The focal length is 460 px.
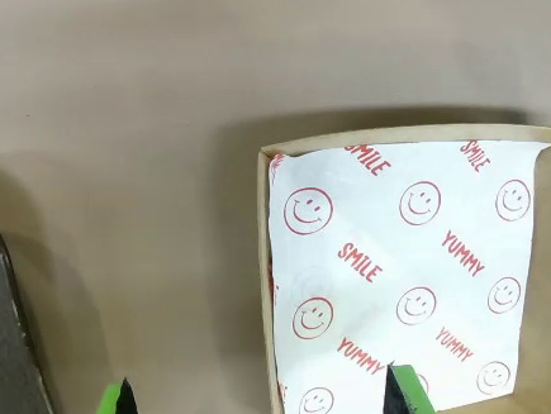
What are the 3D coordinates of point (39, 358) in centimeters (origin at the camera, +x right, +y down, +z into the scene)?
(-10.2, 6.4, 17.3)

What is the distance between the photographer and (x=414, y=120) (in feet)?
0.56

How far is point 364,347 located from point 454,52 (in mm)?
127

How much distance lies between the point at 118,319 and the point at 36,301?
36 millimetres

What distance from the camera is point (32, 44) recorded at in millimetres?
147

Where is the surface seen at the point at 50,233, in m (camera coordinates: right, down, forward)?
(-0.087, 0.009, 0.163)

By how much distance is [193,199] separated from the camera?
16.7 centimetres

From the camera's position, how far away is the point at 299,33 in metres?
0.16

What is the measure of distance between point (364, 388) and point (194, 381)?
0.07 m

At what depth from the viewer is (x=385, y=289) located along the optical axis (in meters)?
0.18

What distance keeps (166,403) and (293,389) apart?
0.184 ft

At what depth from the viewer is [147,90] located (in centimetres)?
15.7

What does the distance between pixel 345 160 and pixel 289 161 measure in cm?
2.0

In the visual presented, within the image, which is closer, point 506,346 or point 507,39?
point 507,39

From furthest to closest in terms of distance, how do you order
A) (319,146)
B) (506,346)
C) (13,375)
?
(506,346) > (13,375) > (319,146)

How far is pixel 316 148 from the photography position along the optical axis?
148 mm

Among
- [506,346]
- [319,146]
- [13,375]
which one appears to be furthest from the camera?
[506,346]

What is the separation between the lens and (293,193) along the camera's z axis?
15.9cm

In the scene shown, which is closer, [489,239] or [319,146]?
[319,146]

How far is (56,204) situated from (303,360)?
116mm

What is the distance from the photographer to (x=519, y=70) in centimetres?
17.2

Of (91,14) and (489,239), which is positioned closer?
(91,14)

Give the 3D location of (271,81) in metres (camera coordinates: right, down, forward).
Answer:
(-0.001, -0.045, 0.162)
